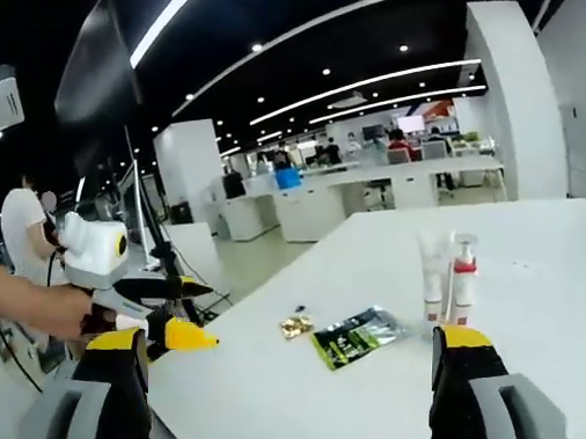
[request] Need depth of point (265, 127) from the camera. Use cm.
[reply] 541.5 cm
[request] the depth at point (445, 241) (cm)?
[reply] 30.9 cm
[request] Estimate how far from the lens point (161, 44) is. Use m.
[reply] 2.008 m
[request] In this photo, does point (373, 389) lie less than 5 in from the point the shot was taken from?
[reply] no
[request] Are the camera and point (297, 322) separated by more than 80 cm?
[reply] no
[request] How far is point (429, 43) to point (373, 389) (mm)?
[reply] 4674 mm
